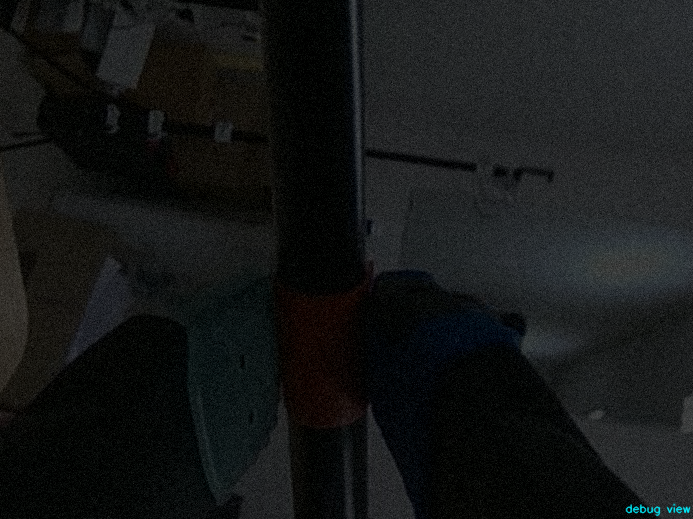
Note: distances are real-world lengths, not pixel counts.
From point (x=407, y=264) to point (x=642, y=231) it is 2.4 ft.
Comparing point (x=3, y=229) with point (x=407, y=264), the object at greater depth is point (x=407, y=264).
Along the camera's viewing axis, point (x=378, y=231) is 8.0 ft out.
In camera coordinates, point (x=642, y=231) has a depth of 8.0 ft.
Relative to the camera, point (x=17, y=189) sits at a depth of 7.0 ft.
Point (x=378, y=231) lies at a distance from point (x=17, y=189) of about 3.3 ft.
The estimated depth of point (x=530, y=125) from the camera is 7.8 ft.
